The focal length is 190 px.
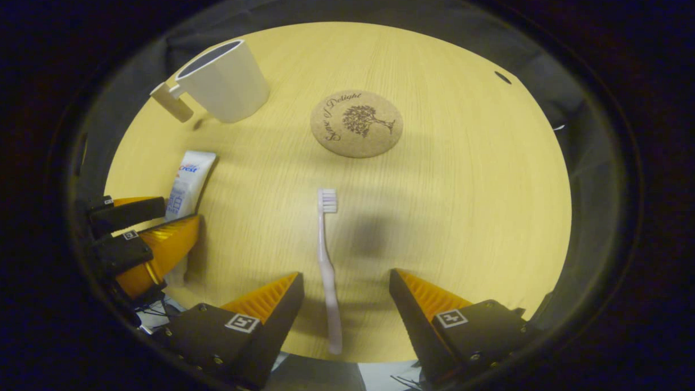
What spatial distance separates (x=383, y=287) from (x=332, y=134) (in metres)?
0.166

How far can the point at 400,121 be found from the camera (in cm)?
17.6

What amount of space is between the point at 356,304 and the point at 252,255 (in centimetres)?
10.7

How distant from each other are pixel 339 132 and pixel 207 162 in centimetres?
13.7

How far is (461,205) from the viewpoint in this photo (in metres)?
0.158

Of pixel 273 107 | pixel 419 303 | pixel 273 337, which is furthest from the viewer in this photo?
pixel 273 107

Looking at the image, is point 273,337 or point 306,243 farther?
point 306,243

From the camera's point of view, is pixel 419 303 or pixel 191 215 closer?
pixel 419 303

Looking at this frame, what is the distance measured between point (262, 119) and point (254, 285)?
196mm

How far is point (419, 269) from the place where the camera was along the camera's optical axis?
14.6 cm

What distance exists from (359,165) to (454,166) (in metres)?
0.097

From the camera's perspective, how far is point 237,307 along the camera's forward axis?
0.077 m

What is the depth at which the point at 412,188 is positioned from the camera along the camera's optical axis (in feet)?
0.530

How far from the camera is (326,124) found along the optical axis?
17.5cm

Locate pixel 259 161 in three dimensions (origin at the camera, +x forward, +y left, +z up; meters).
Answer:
(0.167, 0.085, 0.040)

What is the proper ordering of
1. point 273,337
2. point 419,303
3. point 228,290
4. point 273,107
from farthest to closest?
point 273,107 > point 228,290 > point 419,303 > point 273,337

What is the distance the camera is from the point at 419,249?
0.150 meters

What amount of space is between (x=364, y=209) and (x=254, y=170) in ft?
0.369

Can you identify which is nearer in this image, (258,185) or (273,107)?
(258,185)

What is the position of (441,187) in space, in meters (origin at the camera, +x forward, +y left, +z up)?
(0.162, -0.089, 0.011)

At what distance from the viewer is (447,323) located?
0.058 metres

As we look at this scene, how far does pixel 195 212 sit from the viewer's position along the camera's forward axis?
155 mm

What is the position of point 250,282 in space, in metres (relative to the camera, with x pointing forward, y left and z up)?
(0.140, 0.091, -0.091)
